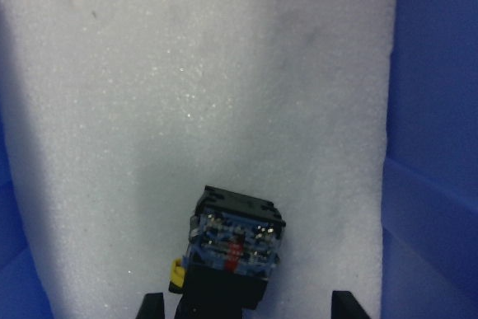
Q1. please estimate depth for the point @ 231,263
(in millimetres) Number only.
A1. 152

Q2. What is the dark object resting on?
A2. It is resting on a white, foam-like surface between blue sides.

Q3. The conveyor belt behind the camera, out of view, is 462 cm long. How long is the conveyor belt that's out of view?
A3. 462 cm

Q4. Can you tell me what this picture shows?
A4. A small black object with a clear section, a red part and a bit of yellow sits on a white padded surface with blue sides around it.

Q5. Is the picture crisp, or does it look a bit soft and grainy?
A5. A bit soft and grainy

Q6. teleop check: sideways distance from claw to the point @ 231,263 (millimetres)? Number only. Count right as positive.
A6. -7

